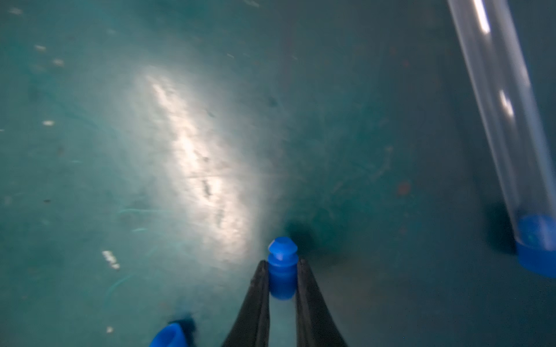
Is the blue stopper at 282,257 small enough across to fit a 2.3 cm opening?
Yes.
